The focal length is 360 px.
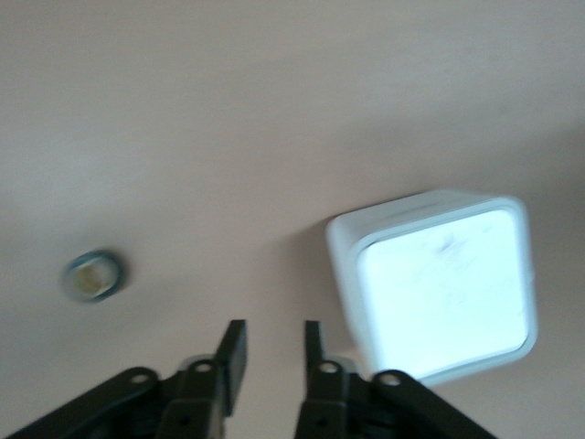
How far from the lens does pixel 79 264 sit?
0.370m

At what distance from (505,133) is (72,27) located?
0.453m

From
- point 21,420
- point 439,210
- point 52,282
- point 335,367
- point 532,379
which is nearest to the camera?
point 335,367

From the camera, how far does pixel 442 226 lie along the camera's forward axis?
0.909ft

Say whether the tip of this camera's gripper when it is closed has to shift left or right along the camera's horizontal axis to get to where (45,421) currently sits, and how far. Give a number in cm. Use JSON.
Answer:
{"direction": "left", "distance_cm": 5.5}

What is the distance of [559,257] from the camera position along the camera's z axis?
16.90 inches

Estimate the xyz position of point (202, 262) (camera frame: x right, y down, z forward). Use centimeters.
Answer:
(-10.1, 4.3, 38.7)

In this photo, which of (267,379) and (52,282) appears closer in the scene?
(52,282)

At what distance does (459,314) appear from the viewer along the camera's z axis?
29.4 centimetres

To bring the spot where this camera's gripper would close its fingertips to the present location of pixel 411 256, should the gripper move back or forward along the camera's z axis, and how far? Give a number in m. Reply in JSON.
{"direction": "forward", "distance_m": 0.115}

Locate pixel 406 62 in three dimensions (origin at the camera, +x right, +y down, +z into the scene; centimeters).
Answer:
(11.5, -16.7, 36.5)

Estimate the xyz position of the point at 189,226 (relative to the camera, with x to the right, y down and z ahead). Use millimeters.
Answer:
(-112, 3, 377)

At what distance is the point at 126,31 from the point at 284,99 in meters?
0.161

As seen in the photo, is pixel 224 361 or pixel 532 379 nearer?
pixel 224 361

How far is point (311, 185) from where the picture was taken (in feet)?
1.250

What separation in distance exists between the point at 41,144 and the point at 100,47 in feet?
0.363

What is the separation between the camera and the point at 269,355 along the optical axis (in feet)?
1.369

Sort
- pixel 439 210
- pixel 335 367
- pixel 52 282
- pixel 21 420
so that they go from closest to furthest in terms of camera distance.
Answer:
pixel 335 367 → pixel 439 210 → pixel 52 282 → pixel 21 420

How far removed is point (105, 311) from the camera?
387 mm

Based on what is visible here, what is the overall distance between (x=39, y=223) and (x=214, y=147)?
7.71 inches

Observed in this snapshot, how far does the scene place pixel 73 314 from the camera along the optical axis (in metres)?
0.384

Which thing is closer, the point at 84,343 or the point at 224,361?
the point at 224,361

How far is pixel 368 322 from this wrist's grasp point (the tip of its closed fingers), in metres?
0.142

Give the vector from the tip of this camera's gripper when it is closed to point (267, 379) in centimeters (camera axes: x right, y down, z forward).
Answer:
(-2.3, 12.4, 25.9)

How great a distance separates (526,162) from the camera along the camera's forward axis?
1.314 ft

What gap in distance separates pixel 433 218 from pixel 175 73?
0.275 metres
